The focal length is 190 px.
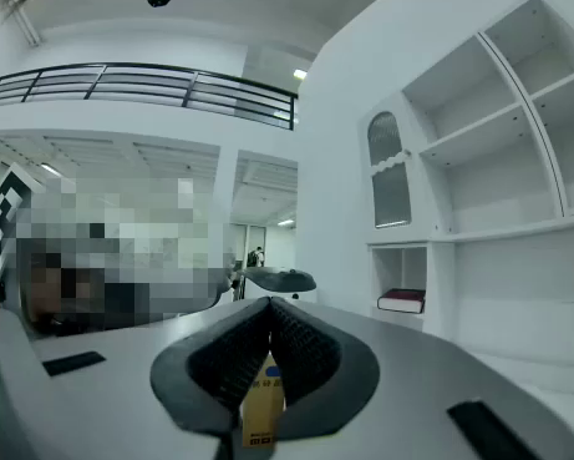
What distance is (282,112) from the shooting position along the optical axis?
256.5cm

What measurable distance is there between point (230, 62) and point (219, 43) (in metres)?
0.606

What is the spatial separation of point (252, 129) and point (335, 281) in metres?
1.961

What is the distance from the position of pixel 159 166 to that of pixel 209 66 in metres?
2.037

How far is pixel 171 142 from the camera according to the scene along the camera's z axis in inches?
73.12

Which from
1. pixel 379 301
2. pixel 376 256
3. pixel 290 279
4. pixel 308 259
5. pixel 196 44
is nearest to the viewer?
pixel 379 301

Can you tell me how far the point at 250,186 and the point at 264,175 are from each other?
1.826 ft

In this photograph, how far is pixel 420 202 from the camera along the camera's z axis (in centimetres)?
58.1

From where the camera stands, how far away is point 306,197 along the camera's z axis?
2046 mm

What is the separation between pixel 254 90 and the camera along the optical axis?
242.8 centimetres

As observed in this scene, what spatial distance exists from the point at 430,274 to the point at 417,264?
285 mm

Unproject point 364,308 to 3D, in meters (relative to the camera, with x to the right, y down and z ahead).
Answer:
(0.477, 0.489, 1.107)

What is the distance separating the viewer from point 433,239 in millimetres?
540

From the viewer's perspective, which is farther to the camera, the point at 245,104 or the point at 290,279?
the point at 245,104

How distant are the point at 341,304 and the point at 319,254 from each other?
1.677ft

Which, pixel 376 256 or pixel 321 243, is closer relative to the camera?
pixel 376 256

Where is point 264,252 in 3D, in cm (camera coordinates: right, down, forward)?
(-73.7, 75.0, 622.8)

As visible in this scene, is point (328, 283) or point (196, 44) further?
point (196, 44)

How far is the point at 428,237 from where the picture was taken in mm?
551

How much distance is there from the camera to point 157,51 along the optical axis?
77.84 inches

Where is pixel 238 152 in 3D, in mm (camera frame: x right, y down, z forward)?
(-572, -913, 2066)

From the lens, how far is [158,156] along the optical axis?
8.635 feet

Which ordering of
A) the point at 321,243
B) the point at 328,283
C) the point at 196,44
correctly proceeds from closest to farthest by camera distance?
the point at 328,283, the point at 321,243, the point at 196,44
